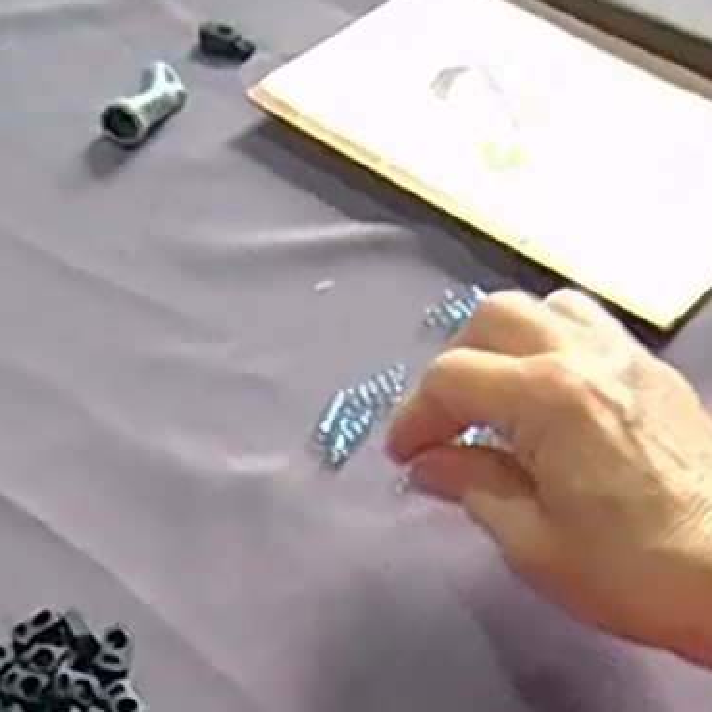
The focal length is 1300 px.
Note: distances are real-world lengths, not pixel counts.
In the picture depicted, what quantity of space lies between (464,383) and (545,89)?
0.780 ft

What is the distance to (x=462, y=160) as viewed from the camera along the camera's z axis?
20.53 inches

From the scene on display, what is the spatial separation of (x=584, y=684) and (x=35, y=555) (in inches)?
6.76

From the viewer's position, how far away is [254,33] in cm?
62.3

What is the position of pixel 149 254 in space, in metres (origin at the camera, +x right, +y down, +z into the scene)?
(-0.081, -0.040, 0.507)

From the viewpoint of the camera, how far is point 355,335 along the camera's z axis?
0.47 metres

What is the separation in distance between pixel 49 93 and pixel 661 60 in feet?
0.90

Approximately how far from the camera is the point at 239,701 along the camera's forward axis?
0.38m

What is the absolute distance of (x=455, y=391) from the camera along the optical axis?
14.10 inches

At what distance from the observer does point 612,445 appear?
0.33 meters

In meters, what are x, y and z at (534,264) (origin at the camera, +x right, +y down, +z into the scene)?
(0.066, -0.034, 0.485)

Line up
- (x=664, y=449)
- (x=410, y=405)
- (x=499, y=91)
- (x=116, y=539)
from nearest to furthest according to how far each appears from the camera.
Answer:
(x=664, y=449) → (x=410, y=405) → (x=116, y=539) → (x=499, y=91)

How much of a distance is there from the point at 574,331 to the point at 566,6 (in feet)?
0.92

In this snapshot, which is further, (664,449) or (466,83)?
(466,83)

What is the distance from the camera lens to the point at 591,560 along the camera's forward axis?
0.33 metres

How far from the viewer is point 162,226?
1.703 feet

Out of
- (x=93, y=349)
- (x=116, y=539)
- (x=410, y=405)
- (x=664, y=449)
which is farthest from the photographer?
(x=93, y=349)

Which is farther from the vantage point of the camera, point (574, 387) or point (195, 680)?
point (195, 680)

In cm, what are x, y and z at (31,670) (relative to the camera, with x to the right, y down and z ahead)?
(-9.3, 9.0, 37.7)

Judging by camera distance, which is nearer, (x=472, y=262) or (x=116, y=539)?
(x=116, y=539)

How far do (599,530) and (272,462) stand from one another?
0.14 m

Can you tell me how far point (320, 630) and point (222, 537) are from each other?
0.05 m

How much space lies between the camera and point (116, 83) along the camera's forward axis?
1.919 feet
